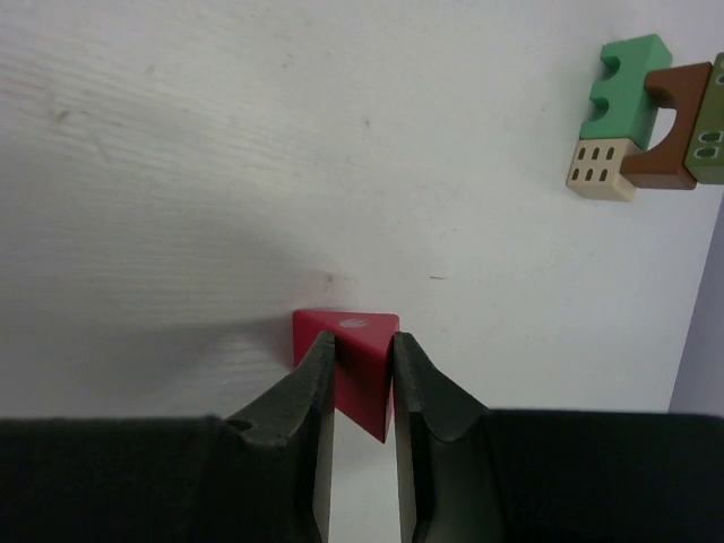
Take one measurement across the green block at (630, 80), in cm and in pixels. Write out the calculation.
Actual span ≈ 5.4 cm
Edges: (615, 137), (642, 36)
Span in the image = √((642 − 615)² + (137 − 36)²) = 105 px
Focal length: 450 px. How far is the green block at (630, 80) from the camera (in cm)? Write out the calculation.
Depth = focal length × actual span / span in the image = 450 × 5.4 / 105 = 23.1 cm
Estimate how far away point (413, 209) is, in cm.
19.4
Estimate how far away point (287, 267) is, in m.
0.163
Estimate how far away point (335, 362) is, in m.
0.144
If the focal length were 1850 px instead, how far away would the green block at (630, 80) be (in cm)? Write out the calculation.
Depth = focal length × actual span / span in the image = 1850 × 5.4 / 105 = 95.1 cm
